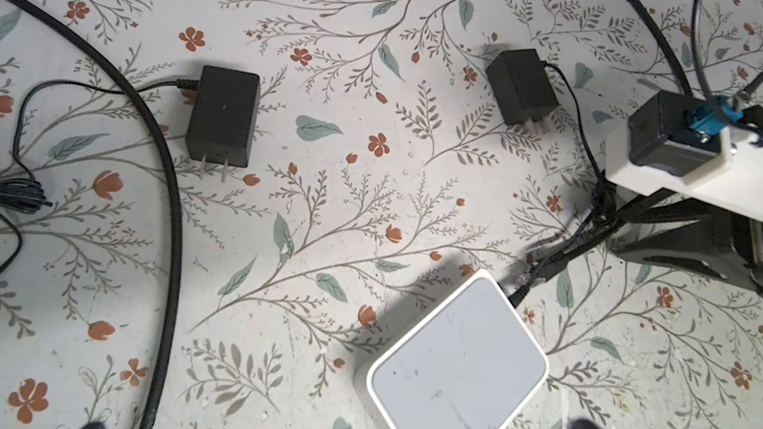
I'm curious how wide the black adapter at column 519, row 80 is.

roughly 4.2cm

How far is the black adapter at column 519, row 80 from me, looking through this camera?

34.6cm, roughly.

